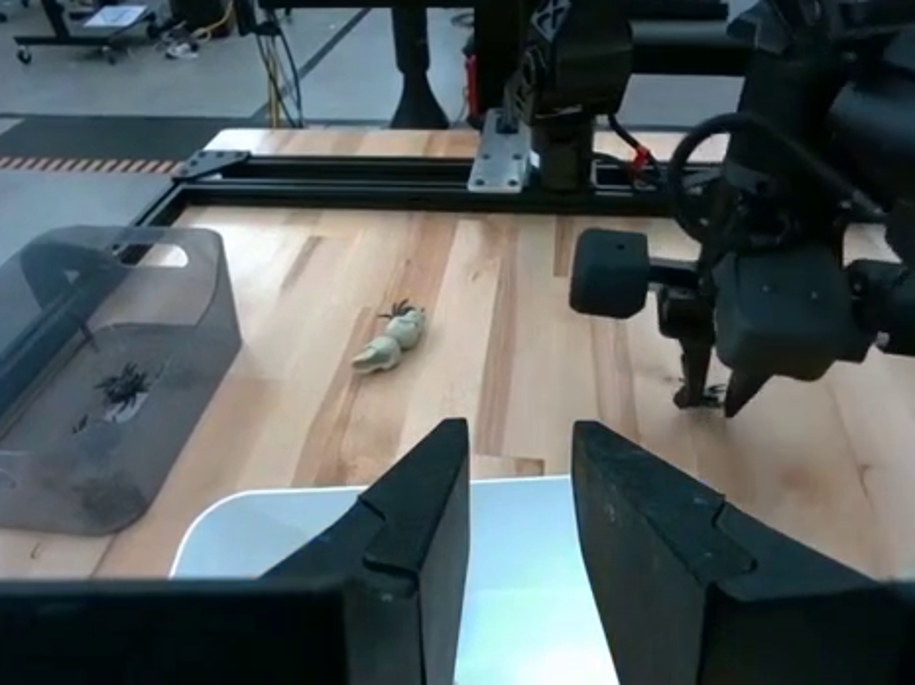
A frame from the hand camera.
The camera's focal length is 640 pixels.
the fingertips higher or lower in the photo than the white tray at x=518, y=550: higher
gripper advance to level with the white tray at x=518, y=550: 14.2 cm
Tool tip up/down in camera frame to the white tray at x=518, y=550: down
